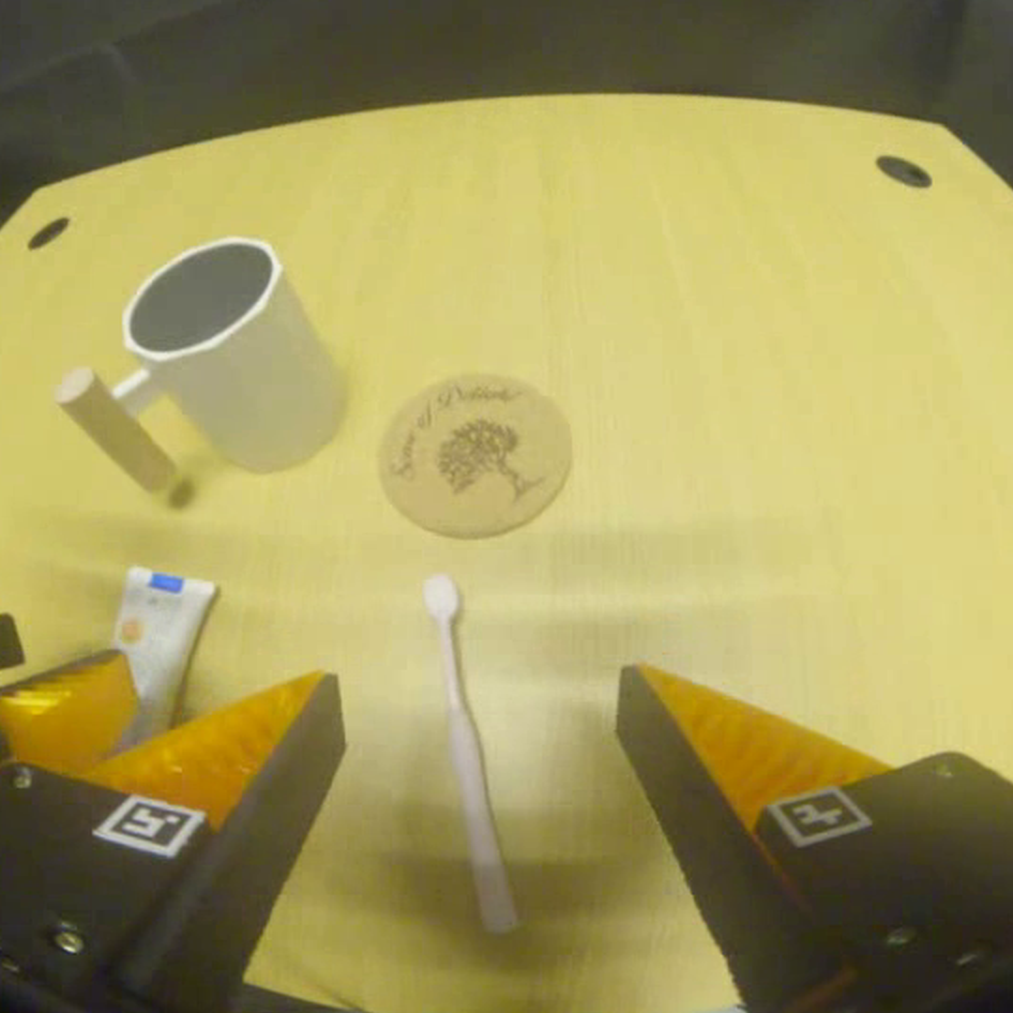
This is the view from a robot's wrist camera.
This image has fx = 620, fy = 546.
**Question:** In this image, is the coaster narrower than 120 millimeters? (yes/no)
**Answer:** Yes.

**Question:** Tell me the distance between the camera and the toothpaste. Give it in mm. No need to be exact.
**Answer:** 218

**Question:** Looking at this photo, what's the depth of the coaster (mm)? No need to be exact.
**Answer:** 264

